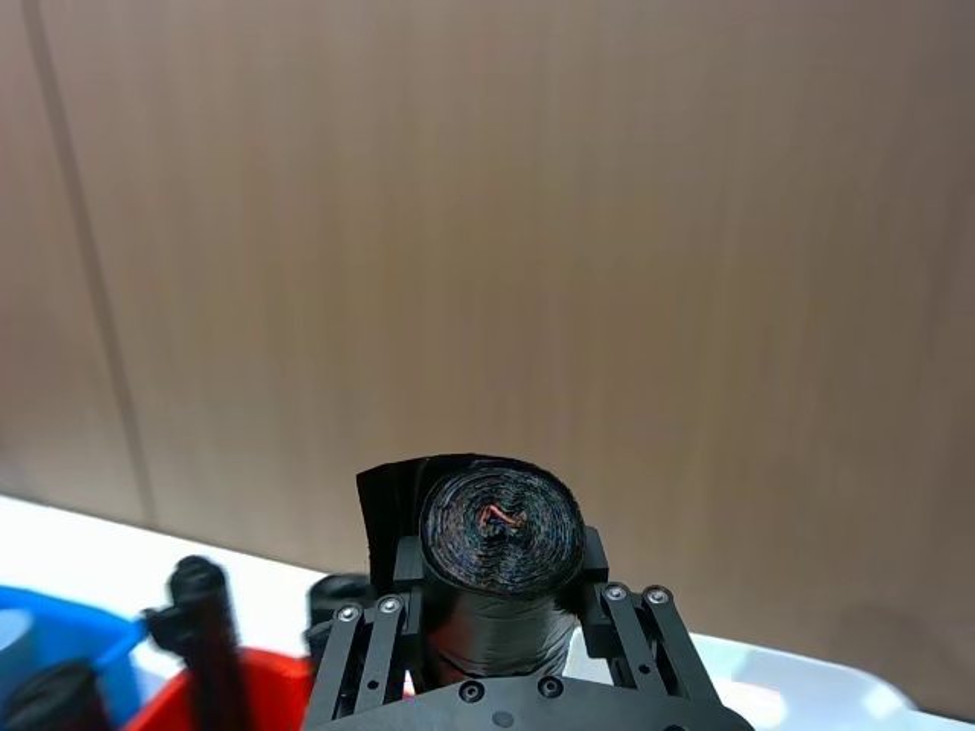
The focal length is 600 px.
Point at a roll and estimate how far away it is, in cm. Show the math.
Location: (501, 533)
Opposite edges: (427, 573), (581, 563)
Size in pixels = sqrt((581 - 427)^2 + (573 - 563)^2) = 154 px
Physical size: about 3.5 cm
Distance from the camera = focal length * physical size / size in pixels = 600 * 3.5 / 154 = 13.6 cm
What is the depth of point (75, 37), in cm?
48.1
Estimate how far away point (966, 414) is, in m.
0.371
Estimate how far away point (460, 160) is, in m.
0.420
